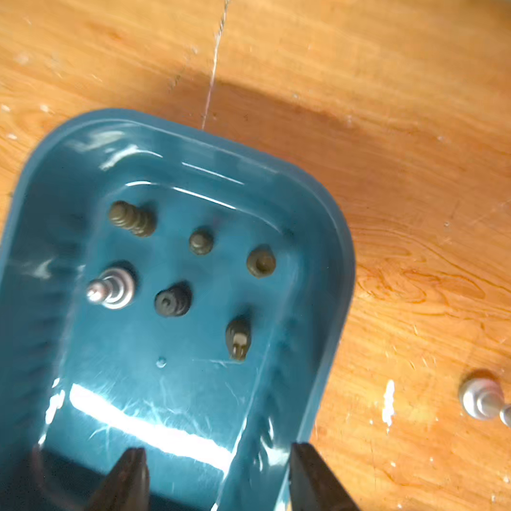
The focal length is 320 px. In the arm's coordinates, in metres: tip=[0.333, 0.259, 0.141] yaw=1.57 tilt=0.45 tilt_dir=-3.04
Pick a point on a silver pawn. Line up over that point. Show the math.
Silver pawn: at (479, 391)
Going straight down, the gripper lands at: (229, 356)
Gap right in the image ≈ 0.158 m
Gap up in the image ≈ -0.015 m
Image right, in the arm's axes = (cos(yaw), sin(yaw)) = (cos(1.57), sin(1.57)) = (0.001, 1.000)
Image up, in the arm's axes = (-sin(yaw), cos(yaw)) = (-1.000, 0.001)
Move = gap right × image right + gap up × image up = 0.158 × (0.001, 1.000) + (-0.015) × (-1.000, 0.001) = (0.015, 0.158) m
New position = tip + move = (0.333, 0.259) + (0.015, 0.158) = (0.348, 0.417) m
Length of the move = √(0.015² + 0.158²) = 0.159 m
Lined up already (within 0.02 m)? 0.159 ≥ 0.02, so no
